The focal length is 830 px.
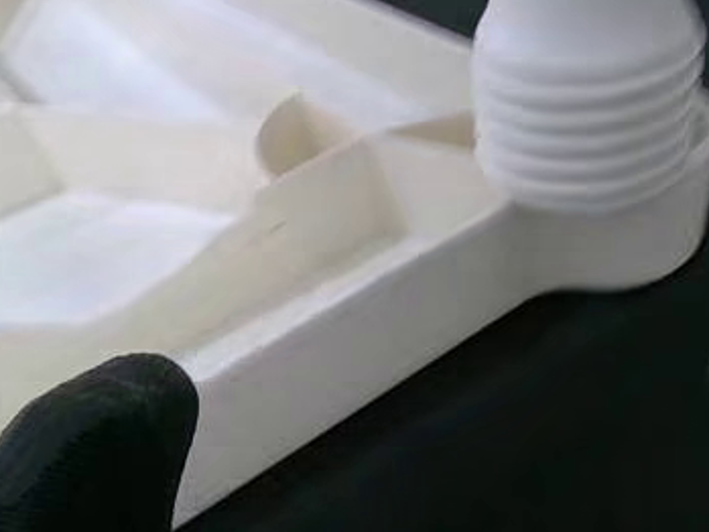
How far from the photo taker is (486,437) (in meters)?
0.202

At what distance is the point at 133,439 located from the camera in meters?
0.083

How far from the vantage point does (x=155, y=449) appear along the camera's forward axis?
8.7cm

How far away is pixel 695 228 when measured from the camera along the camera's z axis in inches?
8.48

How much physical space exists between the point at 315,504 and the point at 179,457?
0.342 ft

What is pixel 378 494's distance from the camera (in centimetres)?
19.3

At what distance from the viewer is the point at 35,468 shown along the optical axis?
0.071 meters

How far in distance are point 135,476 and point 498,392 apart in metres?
0.139

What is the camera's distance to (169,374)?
98 mm

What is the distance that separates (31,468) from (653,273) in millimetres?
178

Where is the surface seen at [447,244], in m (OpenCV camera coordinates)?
(0.022, -0.005, 0.190)

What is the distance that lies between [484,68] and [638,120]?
1.42 inches

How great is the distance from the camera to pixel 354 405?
197 mm

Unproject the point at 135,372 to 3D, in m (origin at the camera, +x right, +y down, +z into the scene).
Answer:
(-0.024, 0.012, 0.093)

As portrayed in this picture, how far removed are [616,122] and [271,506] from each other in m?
0.117

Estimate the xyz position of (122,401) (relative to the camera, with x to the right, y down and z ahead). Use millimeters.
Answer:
(-23, 14, 84)

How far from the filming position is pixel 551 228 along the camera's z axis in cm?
20.2
